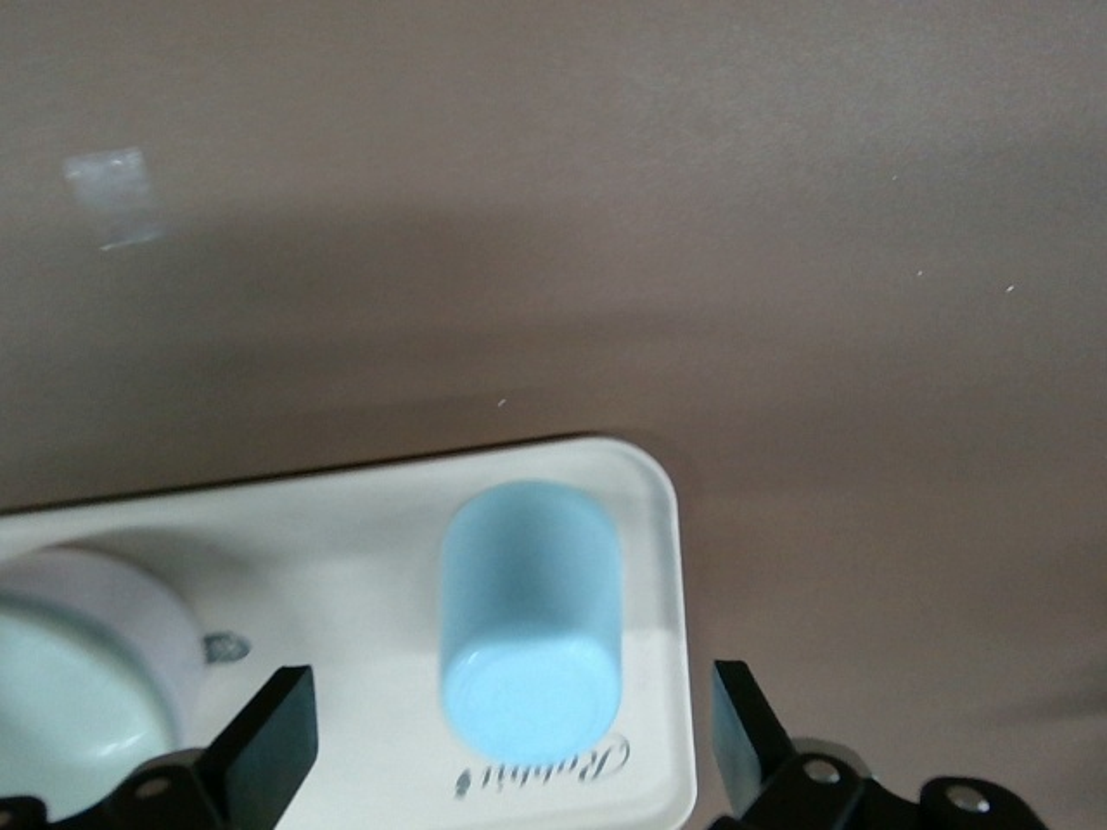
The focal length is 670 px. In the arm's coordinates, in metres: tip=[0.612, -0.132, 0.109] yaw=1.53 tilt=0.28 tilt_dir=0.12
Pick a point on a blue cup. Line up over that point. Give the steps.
Blue cup: pixel (530, 633)
Spot straight below the gripper: (517, 595)
Gap right in the picture ≈ 0.003 m
Gap up in the picture ≈ -0.006 m
Picture right, in the arm's axes = (cos(yaw), sin(yaw)) = (cos(1.53), sin(1.53)) = (0.041, 0.999)
Picture up, in the arm's axes = (-sin(yaw), cos(yaw)) = (-0.999, 0.041)
Move = gap right × picture right + gap up × picture up = 0.003 × (0.041, 0.999) + (-0.006) × (-0.999, 0.041) = (0.006, 0.003) m
Target = tip + move = (0.612, -0.132) + (0.006, 0.003) = (0.618, -0.129) m
Distance to move = √(0.006² + 0.003²) = 0.007 m
Lined up to begin with (within 0.02 m)? 0.007 < 0.02, so yes
